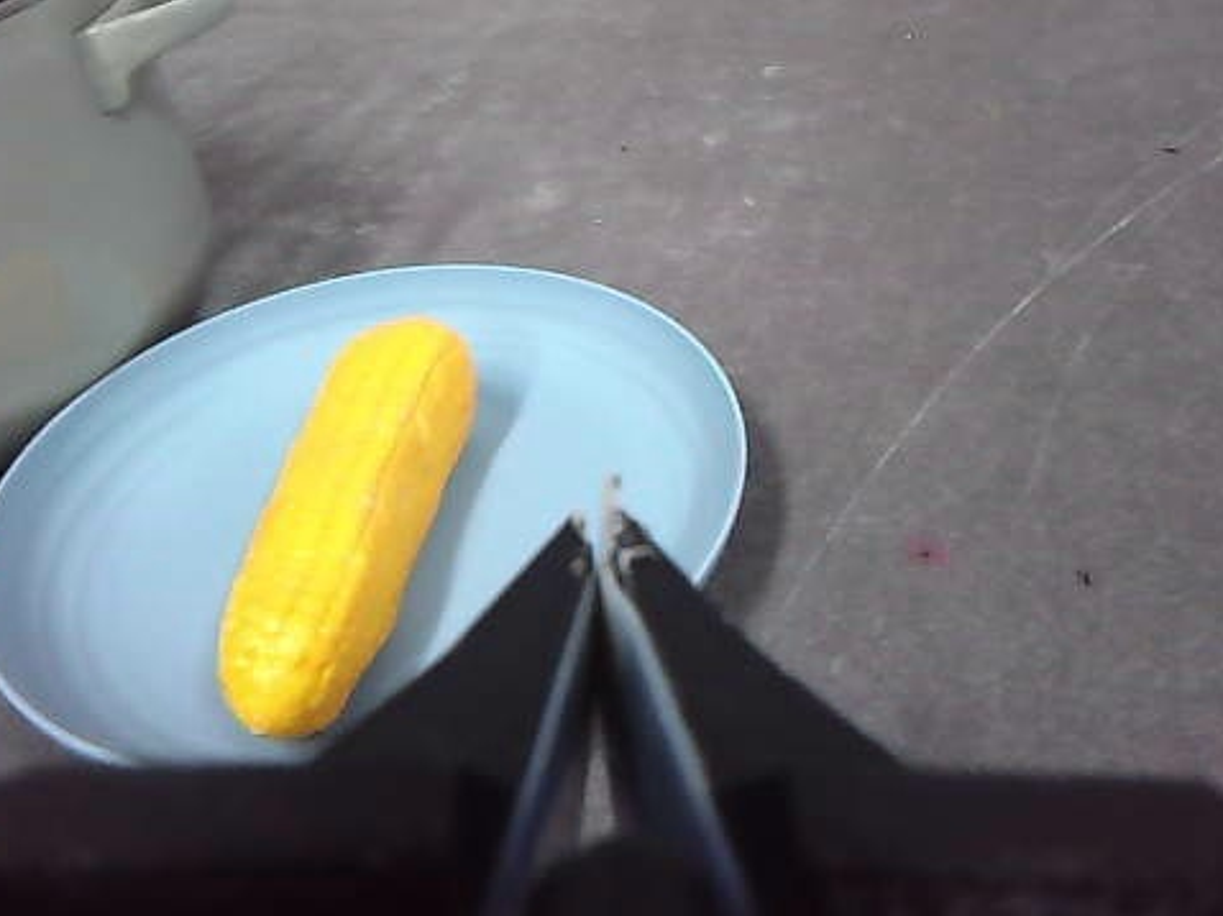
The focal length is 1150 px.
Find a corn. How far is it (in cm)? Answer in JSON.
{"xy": [315, 594], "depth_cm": 25.4}
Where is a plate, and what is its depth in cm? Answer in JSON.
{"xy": [116, 523], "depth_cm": 32.1}
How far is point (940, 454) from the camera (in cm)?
32.5
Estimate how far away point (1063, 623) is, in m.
0.272
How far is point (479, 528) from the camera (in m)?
0.312
